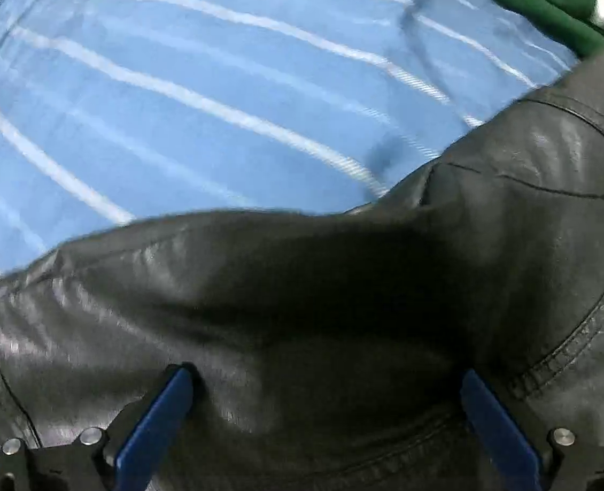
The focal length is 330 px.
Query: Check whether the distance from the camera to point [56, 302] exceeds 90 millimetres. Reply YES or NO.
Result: YES.
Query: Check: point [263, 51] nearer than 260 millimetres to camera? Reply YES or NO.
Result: YES.
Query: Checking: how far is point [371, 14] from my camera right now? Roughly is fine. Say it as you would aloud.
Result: One hundred eighty-two millimetres.
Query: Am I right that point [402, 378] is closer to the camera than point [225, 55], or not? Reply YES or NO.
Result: YES.
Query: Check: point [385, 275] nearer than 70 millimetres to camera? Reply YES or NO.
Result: NO.
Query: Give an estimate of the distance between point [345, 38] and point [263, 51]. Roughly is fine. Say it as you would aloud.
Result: Fifty-one millimetres.
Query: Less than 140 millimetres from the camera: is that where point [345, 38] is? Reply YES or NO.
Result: NO.
